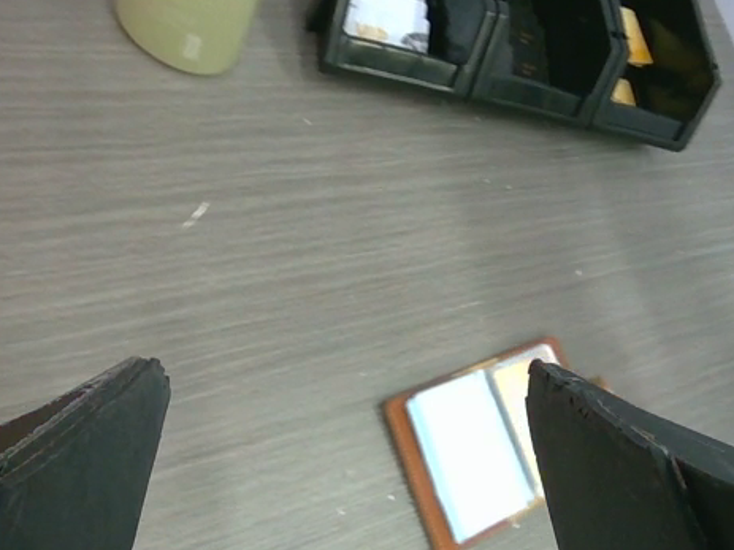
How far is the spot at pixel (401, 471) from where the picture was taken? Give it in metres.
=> 0.390 m.
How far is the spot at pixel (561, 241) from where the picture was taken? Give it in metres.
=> 0.517 m.
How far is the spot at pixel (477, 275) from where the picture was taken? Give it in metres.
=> 0.468 m.
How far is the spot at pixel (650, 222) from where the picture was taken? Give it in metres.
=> 0.574 m.
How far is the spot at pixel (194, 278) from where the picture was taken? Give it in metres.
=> 0.376 m.
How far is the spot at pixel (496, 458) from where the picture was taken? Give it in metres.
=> 0.412 m.
